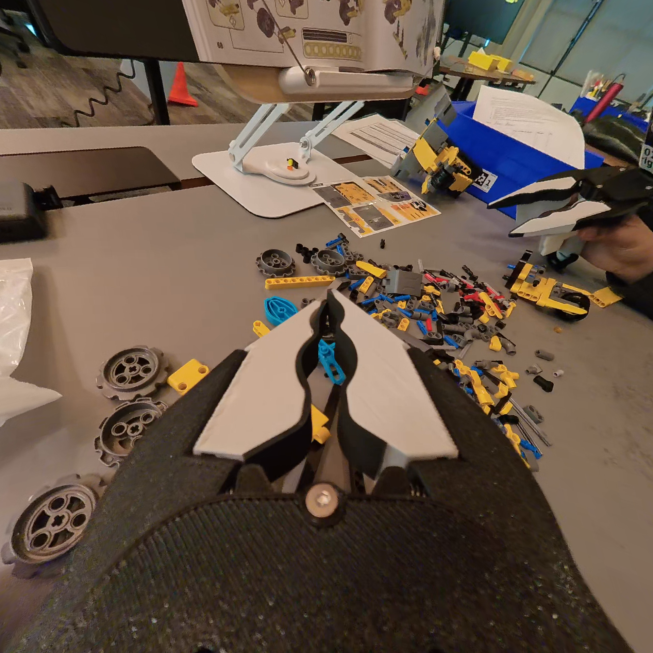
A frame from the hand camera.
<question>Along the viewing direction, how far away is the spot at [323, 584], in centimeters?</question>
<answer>Estimated at 4.2 cm.</answer>
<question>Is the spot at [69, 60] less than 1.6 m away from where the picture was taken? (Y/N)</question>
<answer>N</answer>
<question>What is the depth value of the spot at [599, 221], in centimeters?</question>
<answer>Maybe 31.8 cm.</answer>
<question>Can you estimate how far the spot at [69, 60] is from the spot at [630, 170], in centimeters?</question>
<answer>The distance is about 383.8 cm.</answer>
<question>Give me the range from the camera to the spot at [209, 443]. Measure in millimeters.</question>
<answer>It's about 66 mm away.</answer>
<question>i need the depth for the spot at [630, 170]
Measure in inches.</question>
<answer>It's 13.1 in away.</answer>
